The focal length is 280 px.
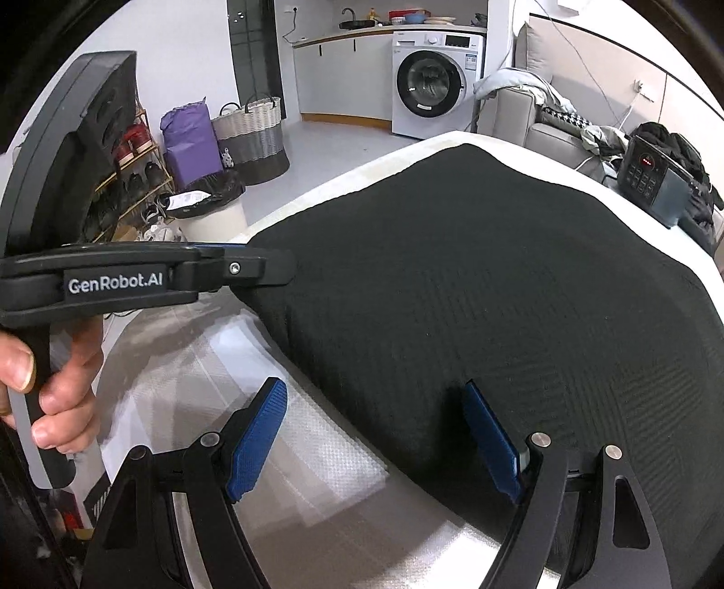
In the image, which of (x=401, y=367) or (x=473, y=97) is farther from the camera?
(x=473, y=97)

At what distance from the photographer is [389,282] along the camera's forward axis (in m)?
0.165

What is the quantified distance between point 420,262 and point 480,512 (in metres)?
0.148

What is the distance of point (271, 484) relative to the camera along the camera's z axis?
0.103 metres

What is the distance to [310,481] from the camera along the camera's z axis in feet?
0.345

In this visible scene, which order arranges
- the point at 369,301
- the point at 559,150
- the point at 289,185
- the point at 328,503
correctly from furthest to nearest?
the point at 289,185 → the point at 559,150 → the point at 369,301 → the point at 328,503

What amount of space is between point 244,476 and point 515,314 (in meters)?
0.158

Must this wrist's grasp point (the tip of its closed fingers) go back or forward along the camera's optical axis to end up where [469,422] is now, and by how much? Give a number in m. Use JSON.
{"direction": "back", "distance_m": 0.025}

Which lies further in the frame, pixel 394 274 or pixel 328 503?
pixel 394 274

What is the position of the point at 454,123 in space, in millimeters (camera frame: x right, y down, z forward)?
(578, -1308, 1558)

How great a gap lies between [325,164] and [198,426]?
188.4 centimetres

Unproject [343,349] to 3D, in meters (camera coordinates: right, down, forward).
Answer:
(-0.014, 0.019, 0.137)

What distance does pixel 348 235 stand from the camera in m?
0.194

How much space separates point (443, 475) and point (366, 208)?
19.5cm

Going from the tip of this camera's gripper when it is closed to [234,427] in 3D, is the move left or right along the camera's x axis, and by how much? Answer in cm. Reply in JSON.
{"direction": "left", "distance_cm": 4.6}

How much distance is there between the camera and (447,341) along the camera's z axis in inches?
5.54

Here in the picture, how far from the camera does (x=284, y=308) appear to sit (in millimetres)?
152

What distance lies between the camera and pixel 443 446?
0.108m

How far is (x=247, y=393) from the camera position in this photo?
0.430ft

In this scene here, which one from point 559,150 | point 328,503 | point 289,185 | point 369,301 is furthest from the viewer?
point 289,185

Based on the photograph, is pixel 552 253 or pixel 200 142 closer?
pixel 552 253

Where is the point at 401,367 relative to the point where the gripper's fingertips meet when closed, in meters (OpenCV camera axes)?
(0.013, -0.009, 0.002)

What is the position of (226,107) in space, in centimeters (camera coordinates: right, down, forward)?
(-98.5, -137.9, 130.8)

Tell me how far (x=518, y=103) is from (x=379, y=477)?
67.94 inches

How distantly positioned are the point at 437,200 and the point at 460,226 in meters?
0.040

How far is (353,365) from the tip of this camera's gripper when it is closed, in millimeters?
15

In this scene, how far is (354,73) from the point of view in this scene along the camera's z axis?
5.748 feet
